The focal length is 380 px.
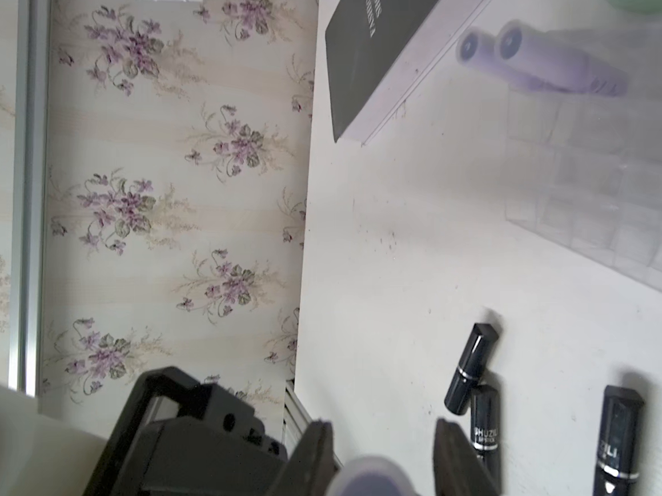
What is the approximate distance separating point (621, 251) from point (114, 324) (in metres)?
0.672

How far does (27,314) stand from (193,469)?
0.589m

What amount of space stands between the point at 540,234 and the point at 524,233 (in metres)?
0.014

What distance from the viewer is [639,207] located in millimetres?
192

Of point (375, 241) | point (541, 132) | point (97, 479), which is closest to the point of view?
point (97, 479)

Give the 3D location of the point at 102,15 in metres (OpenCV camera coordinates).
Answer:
(-0.325, -0.314, 0.576)

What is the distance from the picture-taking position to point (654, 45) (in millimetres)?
184

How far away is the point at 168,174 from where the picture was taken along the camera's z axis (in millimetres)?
640

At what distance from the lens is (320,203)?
0.620 metres

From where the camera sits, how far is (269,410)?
768 millimetres

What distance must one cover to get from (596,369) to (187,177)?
608 mm

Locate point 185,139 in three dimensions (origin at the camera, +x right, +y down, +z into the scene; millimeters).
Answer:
(-230, -165, 641)

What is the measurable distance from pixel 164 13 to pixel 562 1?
1.906 ft

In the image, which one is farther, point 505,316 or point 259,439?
point 505,316

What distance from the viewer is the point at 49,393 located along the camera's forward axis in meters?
0.628

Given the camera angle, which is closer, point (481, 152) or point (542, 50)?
point (542, 50)

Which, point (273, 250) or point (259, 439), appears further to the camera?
point (273, 250)

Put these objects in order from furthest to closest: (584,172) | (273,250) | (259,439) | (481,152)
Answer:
(273,250) > (481,152) > (584,172) > (259,439)

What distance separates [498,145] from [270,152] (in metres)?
0.480

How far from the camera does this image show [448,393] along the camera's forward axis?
312mm

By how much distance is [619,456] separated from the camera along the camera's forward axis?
190mm

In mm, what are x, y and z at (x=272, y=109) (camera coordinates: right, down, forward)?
(-100, -231, 683)

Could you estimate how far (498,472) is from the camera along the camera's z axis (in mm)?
283
